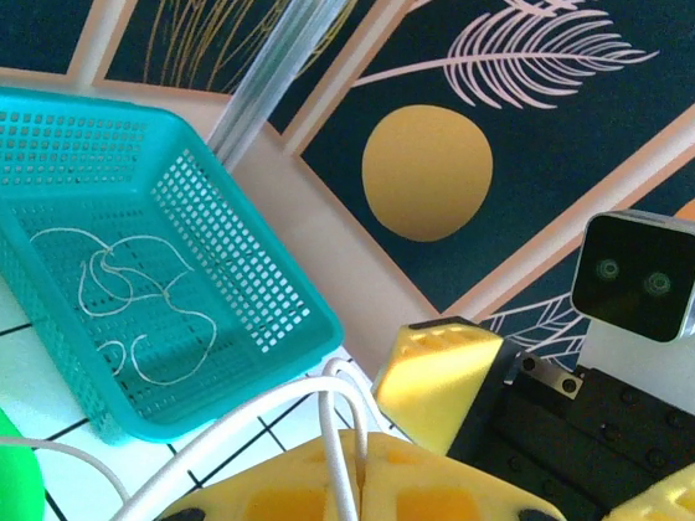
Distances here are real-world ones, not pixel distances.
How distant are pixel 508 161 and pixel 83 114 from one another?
0.473 meters

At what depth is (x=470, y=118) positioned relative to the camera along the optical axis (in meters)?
0.607

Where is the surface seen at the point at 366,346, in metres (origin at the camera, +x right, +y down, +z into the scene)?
(0.029, 0.129, 0.729)

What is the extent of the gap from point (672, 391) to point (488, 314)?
0.478 meters

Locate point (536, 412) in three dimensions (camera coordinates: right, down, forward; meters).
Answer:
(0.076, 0.061, 0.195)

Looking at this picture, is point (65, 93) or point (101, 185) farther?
point (101, 185)

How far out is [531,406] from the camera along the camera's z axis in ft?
0.646

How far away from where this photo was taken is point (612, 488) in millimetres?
167

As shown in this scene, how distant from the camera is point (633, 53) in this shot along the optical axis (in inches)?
20.23

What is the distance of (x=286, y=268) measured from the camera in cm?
53.9

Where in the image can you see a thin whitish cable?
(166, 297)

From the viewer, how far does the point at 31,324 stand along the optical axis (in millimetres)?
420

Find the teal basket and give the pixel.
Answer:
(236, 238)

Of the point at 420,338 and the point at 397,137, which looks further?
the point at 397,137

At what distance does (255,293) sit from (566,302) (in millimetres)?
375

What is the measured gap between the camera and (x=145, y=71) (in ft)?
1.861

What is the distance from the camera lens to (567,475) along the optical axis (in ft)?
0.584

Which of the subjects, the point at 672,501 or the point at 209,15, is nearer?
the point at 672,501

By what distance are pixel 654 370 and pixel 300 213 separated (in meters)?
0.610
